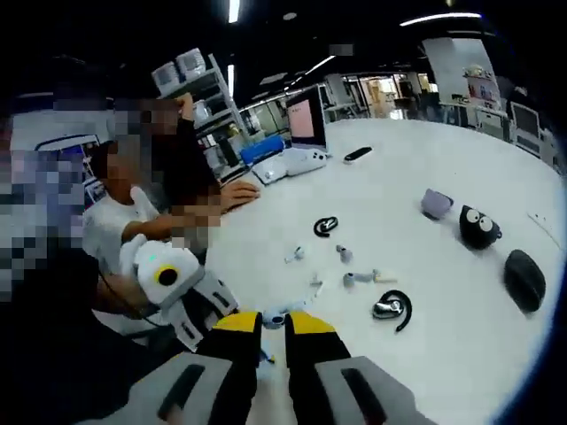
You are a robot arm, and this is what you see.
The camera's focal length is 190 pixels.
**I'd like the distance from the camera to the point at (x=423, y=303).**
From the viewpoint of this photo, the point at (x=423, y=303) is 5.4 inches away.

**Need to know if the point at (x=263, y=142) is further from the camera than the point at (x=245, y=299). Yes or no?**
Yes

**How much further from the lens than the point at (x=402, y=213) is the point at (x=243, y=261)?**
From the camera, the point at (x=243, y=261) is more distant than the point at (x=402, y=213) by 2.5 inches.

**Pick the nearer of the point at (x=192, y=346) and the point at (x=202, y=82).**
Depth-wise, of the point at (x=192, y=346) and the point at (x=202, y=82), the nearer is the point at (x=192, y=346).

